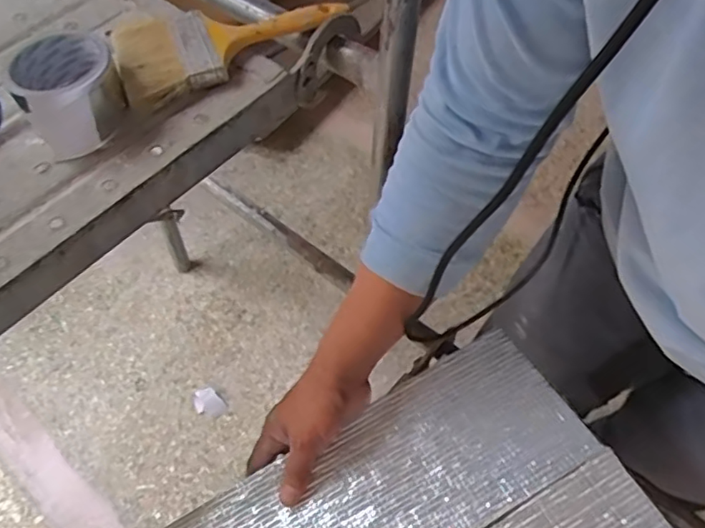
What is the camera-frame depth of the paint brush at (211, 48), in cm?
55.1
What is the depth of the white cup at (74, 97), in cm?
50.1
